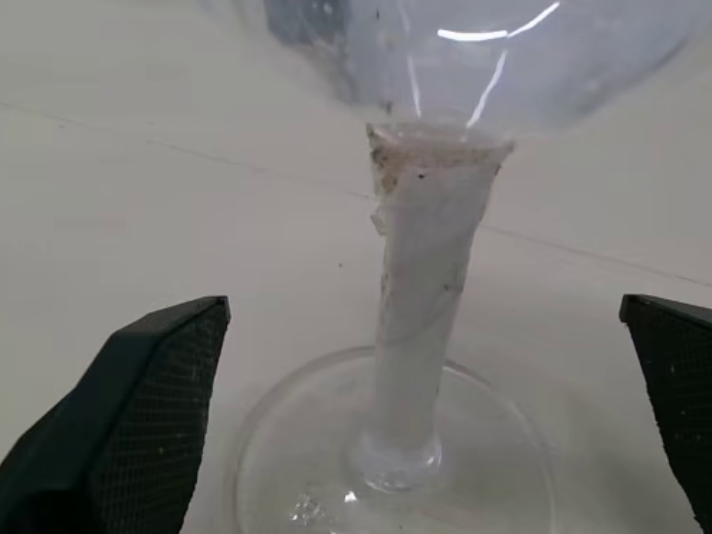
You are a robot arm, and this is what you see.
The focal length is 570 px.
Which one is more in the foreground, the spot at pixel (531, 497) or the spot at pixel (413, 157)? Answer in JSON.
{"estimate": "spot at pixel (413, 157)"}
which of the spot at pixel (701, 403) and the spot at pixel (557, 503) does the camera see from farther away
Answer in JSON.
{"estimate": "spot at pixel (557, 503)"}
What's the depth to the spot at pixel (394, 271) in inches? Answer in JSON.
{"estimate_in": 3.4}
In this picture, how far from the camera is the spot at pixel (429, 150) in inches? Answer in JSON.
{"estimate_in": 2.9}
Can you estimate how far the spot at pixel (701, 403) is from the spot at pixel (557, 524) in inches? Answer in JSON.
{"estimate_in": 2.3}
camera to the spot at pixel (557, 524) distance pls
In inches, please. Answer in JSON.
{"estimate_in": 4.8}
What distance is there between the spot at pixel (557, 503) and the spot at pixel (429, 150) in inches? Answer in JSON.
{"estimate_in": 3.6}
